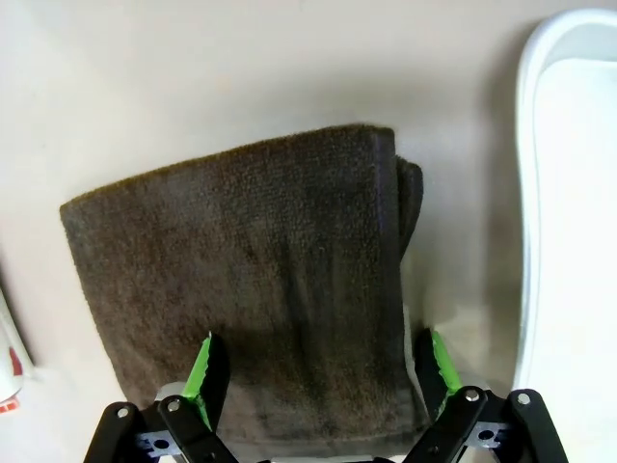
Question: Depth to the point at (496, 368), please. In inches, please. Roughly is fine.
Answer: Roughly 6 inches

Question: Give me the range from the camera to the point at (233, 276). In inches, please. Roughly is fine.
Answer: Roughly 5 inches

Question: The point at (298, 169) is how far from the camera? In inches, please. Roughly is fine.
Answer: Roughly 5 inches

Question: Now determine: the point at (124, 410) or the point at (578, 176), which is farther from the camera?
Answer: The point at (578, 176)

Question: The point at (341, 384) — depth? In inches, please. Roughly is fine.
Answer: Roughly 6 inches

Question: Guess how far the point at (397, 69) is from the lens. In inches, please. Roughly is fine.
Answer: Roughly 5 inches

